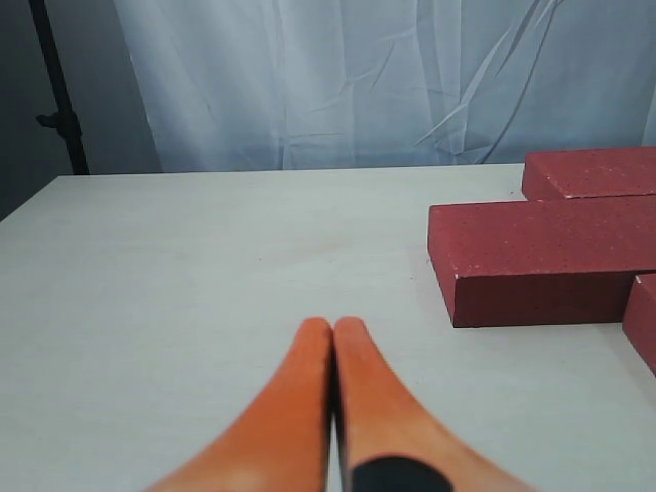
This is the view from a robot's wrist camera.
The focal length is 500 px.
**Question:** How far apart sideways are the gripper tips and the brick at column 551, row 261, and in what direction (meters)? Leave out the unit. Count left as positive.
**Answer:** -0.170

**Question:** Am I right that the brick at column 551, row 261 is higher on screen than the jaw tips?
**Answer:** yes

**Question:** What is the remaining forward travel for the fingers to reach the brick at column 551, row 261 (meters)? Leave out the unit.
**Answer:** 0.251

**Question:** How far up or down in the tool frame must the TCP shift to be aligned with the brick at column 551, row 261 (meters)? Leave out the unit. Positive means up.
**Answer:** -0.092

